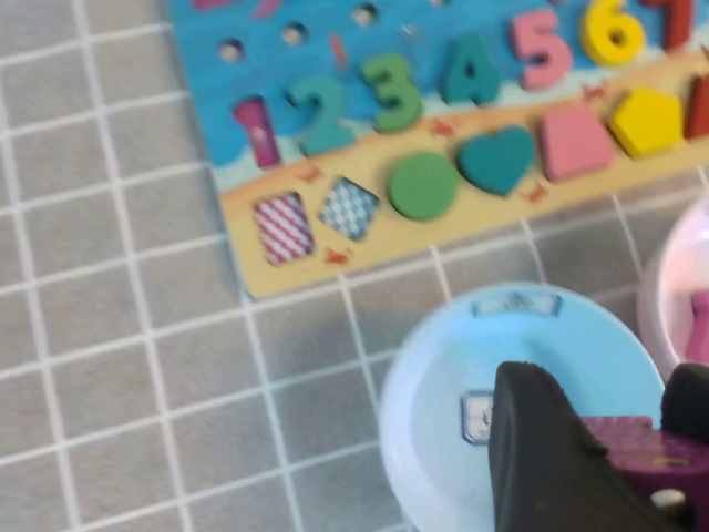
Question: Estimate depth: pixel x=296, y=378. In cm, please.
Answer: 31.6

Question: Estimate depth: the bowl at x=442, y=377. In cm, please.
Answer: 31.6

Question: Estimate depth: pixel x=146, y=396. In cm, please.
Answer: 31.2

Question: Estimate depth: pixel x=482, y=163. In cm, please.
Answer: 32.8

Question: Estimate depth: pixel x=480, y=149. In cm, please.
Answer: 32.9

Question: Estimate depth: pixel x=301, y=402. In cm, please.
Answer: 31.4

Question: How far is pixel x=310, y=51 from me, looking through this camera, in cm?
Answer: 34.4

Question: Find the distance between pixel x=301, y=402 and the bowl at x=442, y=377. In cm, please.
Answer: 6.7

